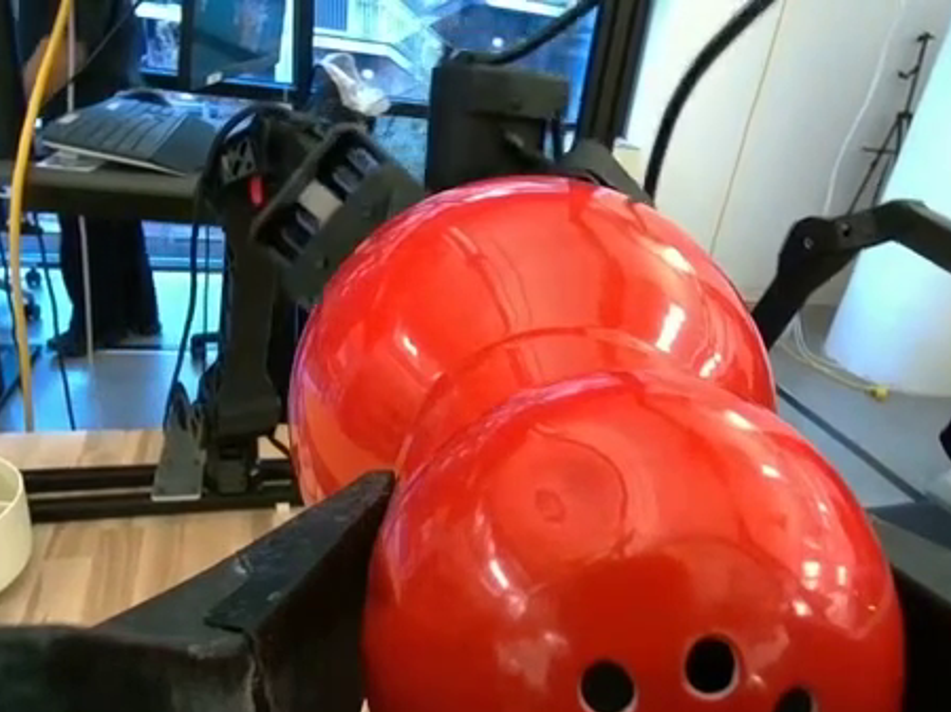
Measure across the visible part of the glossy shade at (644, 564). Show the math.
Physical span: about 5.4 cm
Edge pixels: (373, 564), (886, 564)
Span in pixels = 886 - 373 = 513 px
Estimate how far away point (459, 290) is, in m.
0.12
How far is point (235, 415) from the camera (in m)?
0.70
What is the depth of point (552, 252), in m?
0.12
